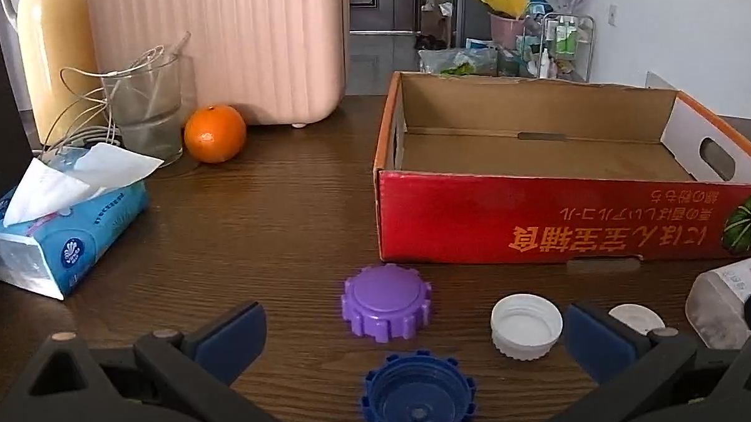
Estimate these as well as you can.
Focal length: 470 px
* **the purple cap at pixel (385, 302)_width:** 5.1 cm.
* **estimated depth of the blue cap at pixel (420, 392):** 21.6 cm.
